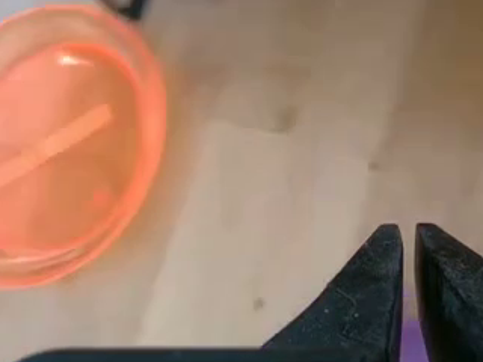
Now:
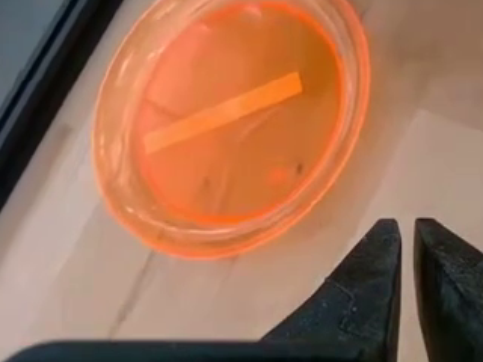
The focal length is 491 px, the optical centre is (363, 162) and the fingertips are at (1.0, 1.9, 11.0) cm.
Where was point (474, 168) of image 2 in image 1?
[260, 163]
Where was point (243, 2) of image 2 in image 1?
[44, 49]
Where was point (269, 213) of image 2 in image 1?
[94, 232]
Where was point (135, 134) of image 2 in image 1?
out of view
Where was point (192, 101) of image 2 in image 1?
[10, 147]
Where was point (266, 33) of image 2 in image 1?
[70, 75]
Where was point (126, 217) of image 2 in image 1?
out of view
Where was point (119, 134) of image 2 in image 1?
out of view
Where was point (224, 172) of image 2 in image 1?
[48, 204]
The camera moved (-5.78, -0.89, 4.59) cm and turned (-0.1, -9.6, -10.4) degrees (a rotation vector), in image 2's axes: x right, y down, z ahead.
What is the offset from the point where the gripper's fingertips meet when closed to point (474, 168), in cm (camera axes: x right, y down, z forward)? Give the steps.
Same point in image 1: (260, 163)
Lens distortion: small
With the camera's turn undone = (260, 163) rotated by (0.1, 9.6, 10.4) degrees = (345, 151)
Parallax in x = 345 - 474 = -129 px
Pixels from centre = 345 - 363 = -18 px
Depth = (focal length · move right - pixels from centre · move ahead) / parallax = (491 · (-5.78) - (-18) · 4.59) / (-129) = (-2837.98 - (-82.62)) / (-129) = -2755.36 / (-129) = 21.4 cm
Right of the camera = (x - centre x) · depth / focal length = (474 - 363) · 21.4 / 491 = 4.8 cm
Down from the camera = (y - centre y) · depth / focal length = (168 - 162) · 21.4 / 491 = 0.3 cm
From the fingertips = (right, down, depth) - fingertips = (4.8, 0.3, 21.4) - (1.0, 1.9, 11.0) = (3.8, -1.6, 10.4) cm
Between the fingers? no
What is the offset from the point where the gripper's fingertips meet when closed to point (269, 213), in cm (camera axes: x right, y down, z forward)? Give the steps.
Same point in image 1: (94, 232)
Lens distortion: small
With the camera's turn undone = (94, 232) rotated by (0.1, 9.6, 10.4) degrees = (185, 187)
Parallax in x = 185 - 269 = -84 px
Pixels from centre = 185 - 363 = -178 px
Depth = (focal length · move right - pixels from centre · move ahead) / parallax = (491 · (-5.78) - (-178) · 4.59) / (-84) = (-2837.98 - (-817.02)) / (-84) = -2020.96 / (-84) = 24.1 cm
Right of the camera = (x - centre x) · depth / focal length = (269 - 363) · 24.1 / 491 = -4.6 cm
Down from the camera = (y - centre y) · depth / focal length = (213 - 162) · 24.1 / 491 = 2.5 cm
From the fingertips = (right, down, depth) - fingertips = (-4.6, 2.5, 24.1) - (1.0, 1.9, 11.0) = (-5.6, 0.6, 13.1) cm
Between the fingers? no
